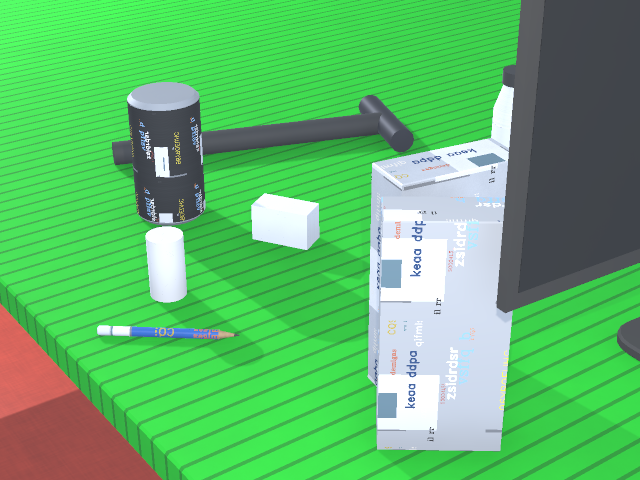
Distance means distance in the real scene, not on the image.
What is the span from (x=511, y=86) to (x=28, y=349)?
131.2cm

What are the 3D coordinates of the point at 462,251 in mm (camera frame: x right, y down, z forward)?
(88, 7, 692)

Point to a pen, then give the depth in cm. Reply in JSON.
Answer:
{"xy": [163, 332], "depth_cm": 88.7}

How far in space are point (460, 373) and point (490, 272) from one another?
0.077 metres

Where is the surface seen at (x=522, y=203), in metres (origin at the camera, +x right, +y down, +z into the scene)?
(0.114, -0.021, 0.636)

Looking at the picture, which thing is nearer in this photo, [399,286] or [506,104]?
[399,286]

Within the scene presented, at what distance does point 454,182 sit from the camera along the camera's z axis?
747mm

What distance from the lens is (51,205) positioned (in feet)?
3.622

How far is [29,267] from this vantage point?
39.11 inches

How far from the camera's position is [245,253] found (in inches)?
39.97

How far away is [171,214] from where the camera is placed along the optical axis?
105.5 cm

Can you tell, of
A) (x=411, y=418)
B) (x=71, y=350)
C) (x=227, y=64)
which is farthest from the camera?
(x=227, y=64)

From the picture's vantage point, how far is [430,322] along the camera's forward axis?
71.7cm

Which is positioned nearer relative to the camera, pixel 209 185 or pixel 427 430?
pixel 427 430

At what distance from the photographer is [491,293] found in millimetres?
706

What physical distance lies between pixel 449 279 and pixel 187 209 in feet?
1.363

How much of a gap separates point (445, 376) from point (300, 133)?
0.537 meters

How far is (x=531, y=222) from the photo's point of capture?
64.6 centimetres

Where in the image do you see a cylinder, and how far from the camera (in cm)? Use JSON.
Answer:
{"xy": [166, 264], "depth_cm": 92.3}
